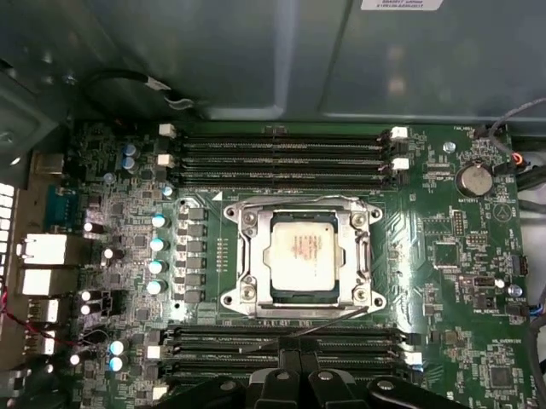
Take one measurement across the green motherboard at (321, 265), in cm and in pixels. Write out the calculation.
Physical size ≈ 26.7 cm
Endpoints: (102, 265), (525, 265)
Size in the image = 525 - 102 = 423 px
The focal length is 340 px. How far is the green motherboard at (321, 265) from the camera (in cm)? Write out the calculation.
Depth = focal length · physical size / size in the image = 340 · 26.7 / 423 = 21.5 cm
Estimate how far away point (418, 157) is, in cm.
22.7
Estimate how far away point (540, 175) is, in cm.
23.3
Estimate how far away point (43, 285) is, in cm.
18.6
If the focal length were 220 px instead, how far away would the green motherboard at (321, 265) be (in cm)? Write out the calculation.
Depth = focal length · physical size / size in the image = 220 · 26.7 / 423 = 13.9 cm
